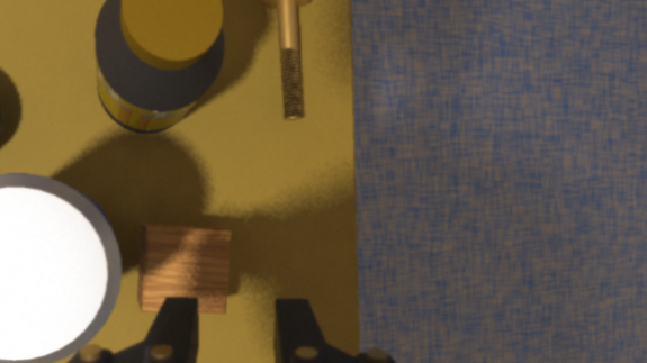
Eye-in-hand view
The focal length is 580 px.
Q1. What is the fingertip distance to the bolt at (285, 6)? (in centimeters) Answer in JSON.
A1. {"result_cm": 19}

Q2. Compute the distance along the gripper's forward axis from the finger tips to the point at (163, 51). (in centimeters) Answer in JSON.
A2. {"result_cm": 4}

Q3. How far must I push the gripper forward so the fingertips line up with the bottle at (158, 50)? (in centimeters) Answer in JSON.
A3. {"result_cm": 4}

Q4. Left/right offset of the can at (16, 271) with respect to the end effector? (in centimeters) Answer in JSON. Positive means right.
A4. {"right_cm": -6}

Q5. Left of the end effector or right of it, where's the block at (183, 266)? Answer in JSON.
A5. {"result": "left"}

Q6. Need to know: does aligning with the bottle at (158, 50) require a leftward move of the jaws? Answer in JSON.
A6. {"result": true}

